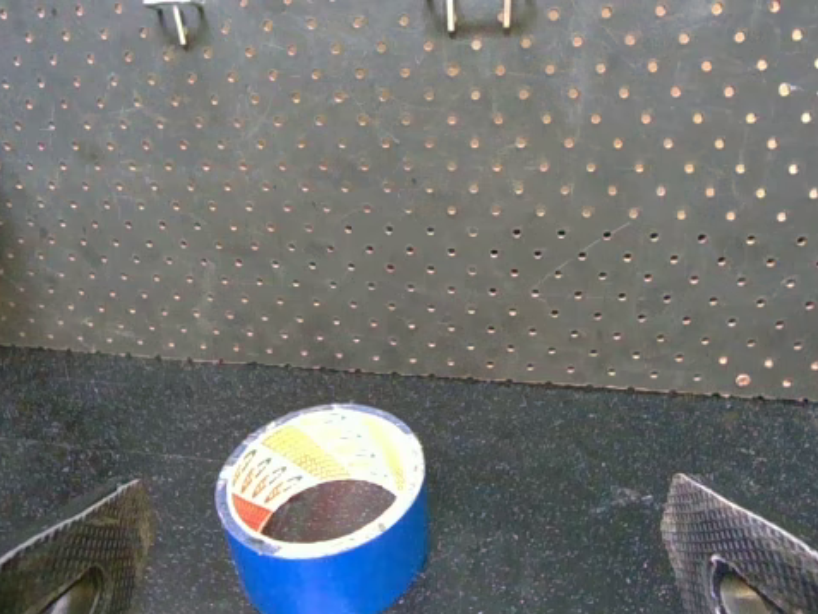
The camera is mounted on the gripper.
From the wrist camera's view, which side of the tape faces away from the gripper: right or left? Answer: left
Relative to the tape, is a leftward gripper move in the camera view a move toward or away from it? Answer: toward
